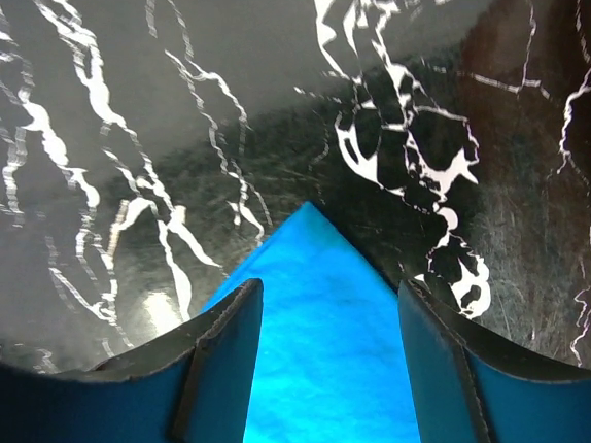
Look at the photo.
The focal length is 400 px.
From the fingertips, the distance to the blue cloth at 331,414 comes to 8 centimeters.
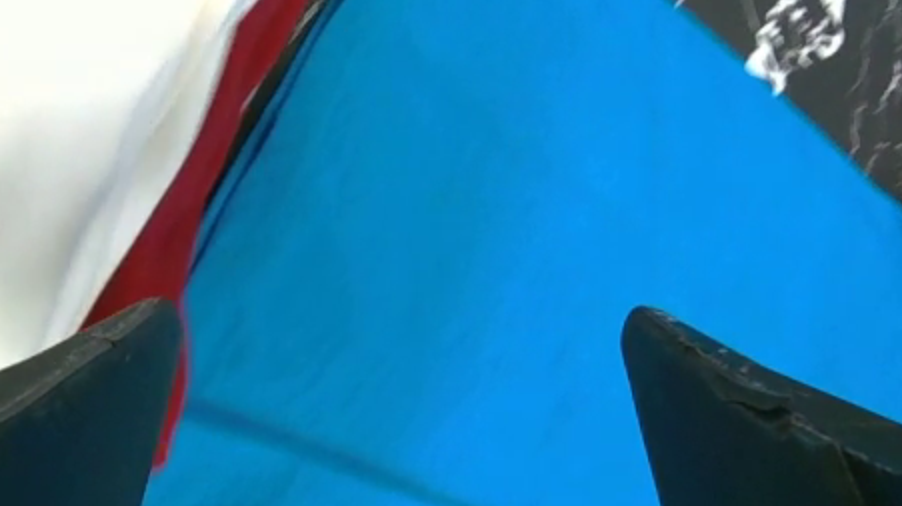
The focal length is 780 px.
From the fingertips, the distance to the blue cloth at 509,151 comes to 18 centimeters.
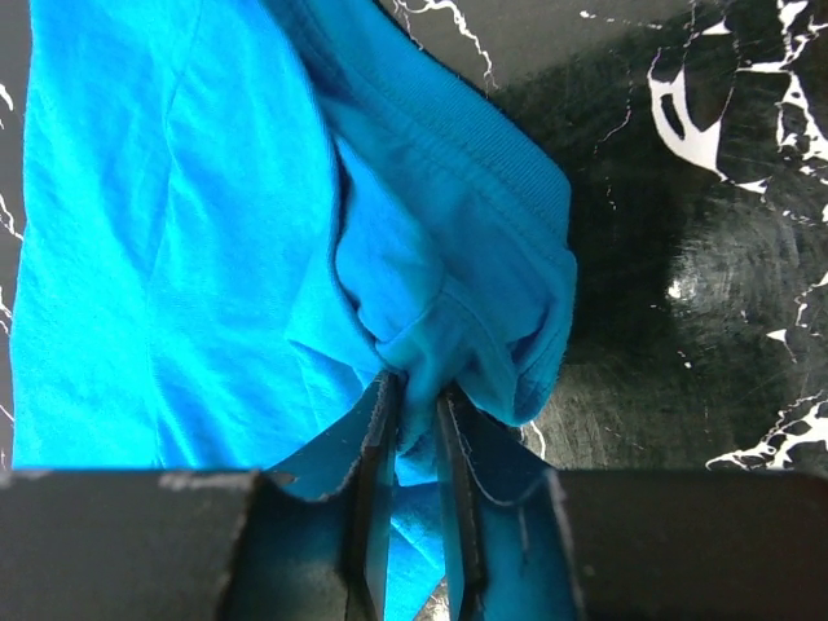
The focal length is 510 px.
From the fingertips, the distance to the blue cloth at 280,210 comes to 7 centimeters.
